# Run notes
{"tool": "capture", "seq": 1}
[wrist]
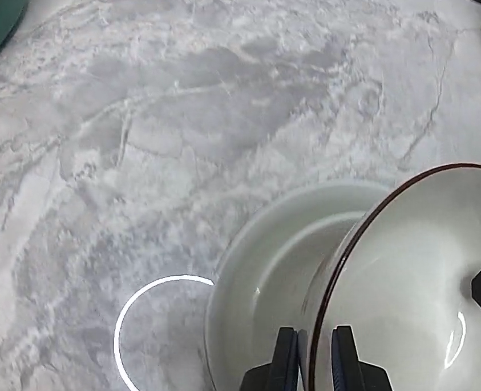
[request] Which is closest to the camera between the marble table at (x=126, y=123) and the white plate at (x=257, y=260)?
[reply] white plate
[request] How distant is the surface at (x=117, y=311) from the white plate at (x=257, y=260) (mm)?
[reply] 105
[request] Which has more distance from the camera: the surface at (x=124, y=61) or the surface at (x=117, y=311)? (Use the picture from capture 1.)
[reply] surface at (x=124, y=61)
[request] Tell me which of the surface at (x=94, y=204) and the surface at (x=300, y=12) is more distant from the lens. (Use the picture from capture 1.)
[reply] surface at (x=300, y=12)
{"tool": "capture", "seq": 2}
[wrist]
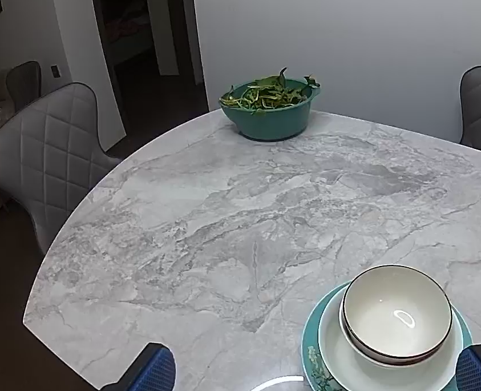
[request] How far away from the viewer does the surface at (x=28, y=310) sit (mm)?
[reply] 570
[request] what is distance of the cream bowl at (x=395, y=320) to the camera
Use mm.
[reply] 344
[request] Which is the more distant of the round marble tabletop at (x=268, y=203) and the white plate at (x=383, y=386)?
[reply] round marble tabletop
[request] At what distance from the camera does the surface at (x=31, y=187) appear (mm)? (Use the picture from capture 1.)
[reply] 242
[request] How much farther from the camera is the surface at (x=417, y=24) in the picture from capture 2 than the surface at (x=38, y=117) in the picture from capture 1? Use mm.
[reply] 729
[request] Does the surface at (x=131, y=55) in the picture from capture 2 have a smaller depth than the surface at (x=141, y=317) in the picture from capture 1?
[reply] No.
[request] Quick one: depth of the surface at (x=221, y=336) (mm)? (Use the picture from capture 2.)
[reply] 478
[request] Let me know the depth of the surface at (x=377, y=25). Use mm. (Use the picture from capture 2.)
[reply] 1077
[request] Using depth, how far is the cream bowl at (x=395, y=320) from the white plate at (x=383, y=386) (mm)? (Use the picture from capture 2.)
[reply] 77
